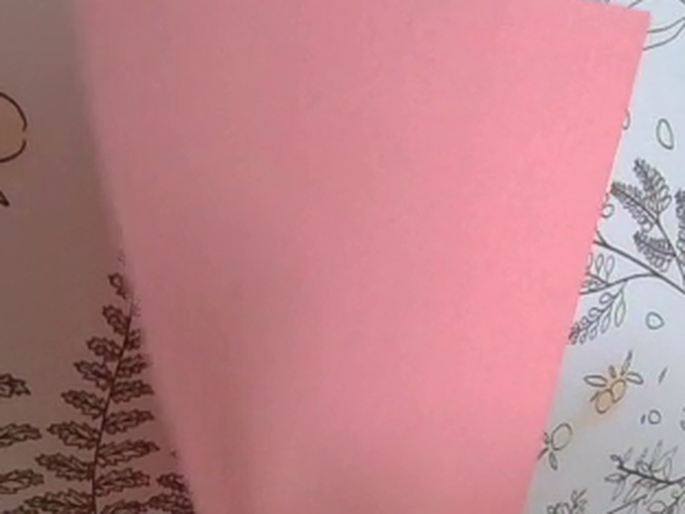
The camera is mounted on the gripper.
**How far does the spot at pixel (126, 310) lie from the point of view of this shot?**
Maybe 4.1 inches.

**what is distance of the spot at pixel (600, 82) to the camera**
Maybe 5.5 inches.

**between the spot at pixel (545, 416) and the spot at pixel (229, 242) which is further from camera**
I'd go with the spot at pixel (545, 416).

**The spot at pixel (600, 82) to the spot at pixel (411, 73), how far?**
That's roughly 1.5 inches.

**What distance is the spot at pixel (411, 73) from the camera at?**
That's 4.5 inches.

